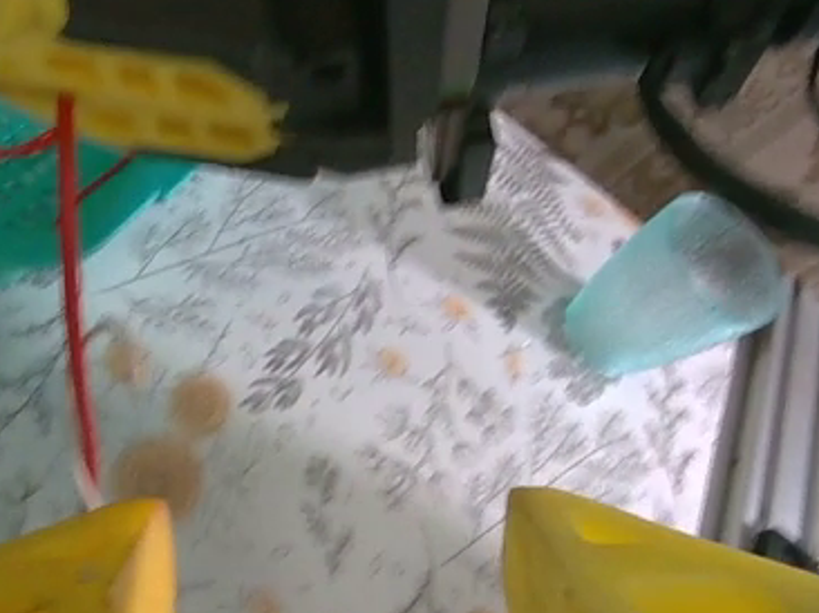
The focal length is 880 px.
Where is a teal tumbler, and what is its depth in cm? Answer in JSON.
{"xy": [697, 283], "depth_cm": 42.7}
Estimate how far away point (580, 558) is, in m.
0.074
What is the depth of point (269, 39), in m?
0.133
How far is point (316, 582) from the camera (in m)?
0.371
